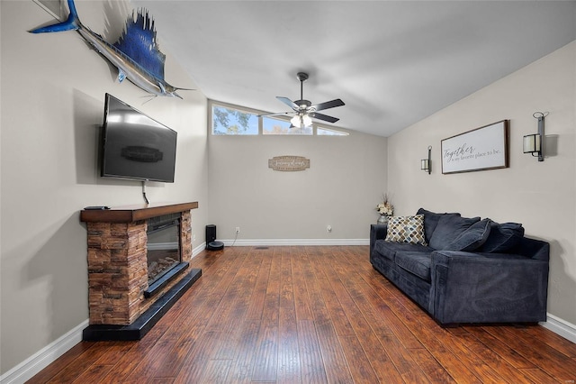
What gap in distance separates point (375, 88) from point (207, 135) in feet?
11.7

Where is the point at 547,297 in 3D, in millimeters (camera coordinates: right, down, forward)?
(2307, 932, 2174)

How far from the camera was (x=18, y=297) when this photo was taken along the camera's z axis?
153 centimetres

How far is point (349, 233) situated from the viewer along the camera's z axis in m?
5.48

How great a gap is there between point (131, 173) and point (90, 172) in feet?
1.21

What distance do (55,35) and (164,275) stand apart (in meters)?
2.34

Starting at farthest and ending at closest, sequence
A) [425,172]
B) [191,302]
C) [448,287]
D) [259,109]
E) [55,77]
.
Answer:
[259,109] > [425,172] > [191,302] > [448,287] > [55,77]

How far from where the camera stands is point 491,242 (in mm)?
2395

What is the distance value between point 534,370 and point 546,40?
8.32 feet

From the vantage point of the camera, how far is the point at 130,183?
8.77 ft

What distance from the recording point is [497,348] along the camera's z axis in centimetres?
190

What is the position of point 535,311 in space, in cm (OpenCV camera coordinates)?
(219, 106, 217)

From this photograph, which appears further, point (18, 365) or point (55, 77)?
point (55, 77)

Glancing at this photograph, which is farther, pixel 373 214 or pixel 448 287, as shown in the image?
pixel 373 214

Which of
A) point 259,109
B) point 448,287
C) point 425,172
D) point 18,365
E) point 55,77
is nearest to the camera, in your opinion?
point 18,365

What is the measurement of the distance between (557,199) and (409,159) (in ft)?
8.58

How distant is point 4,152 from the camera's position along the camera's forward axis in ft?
4.78

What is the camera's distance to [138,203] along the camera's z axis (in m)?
2.78

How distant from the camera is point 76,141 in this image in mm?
1965

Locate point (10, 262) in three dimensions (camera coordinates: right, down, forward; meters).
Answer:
(-1.69, 0.43, 1.49)

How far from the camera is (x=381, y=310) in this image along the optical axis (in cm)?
250

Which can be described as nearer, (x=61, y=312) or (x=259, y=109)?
(x=61, y=312)

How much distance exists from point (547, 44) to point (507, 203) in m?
1.47
